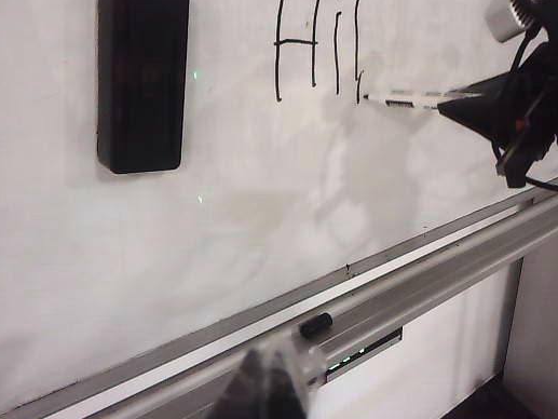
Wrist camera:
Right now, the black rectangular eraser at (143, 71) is 26 cm from the gripper tips.
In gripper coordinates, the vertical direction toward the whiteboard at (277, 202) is down.
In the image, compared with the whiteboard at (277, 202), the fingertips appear lower.
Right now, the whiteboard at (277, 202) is 36 cm from the gripper tips.
